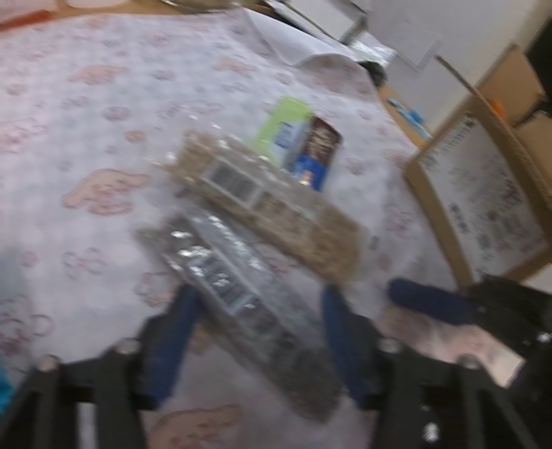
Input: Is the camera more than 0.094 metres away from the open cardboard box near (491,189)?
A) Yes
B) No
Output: A) Yes
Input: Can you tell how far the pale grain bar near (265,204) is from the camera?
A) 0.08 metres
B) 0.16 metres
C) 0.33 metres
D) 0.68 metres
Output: B) 0.16 metres
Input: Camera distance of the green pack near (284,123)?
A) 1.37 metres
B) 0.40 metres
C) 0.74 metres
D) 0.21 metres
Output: D) 0.21 metres
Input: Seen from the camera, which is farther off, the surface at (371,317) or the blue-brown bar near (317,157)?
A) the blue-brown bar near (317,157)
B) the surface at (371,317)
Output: A) the blue-brown bar near (317,157)
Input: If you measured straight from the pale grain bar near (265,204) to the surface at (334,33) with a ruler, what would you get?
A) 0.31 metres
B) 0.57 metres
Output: A) 0.31 metres
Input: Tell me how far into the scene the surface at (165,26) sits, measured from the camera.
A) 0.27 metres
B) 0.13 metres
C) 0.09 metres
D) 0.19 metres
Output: A) 0.27 metres
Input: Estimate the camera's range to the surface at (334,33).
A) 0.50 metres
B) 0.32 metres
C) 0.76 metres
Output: B) 0.32 metres
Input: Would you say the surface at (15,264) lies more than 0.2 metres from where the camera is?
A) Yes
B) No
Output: B) No
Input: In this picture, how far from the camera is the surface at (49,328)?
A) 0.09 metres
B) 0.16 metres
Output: A) 0.09 metres
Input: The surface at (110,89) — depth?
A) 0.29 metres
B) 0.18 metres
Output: B) 0.18 metres
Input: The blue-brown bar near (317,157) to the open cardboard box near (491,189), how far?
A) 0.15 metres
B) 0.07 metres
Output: A) 0.15 metres
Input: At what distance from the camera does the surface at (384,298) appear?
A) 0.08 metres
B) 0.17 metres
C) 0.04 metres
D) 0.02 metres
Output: B) 0.17 metres
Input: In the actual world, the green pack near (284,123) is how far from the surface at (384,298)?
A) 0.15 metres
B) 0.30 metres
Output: A) 0.15 metres
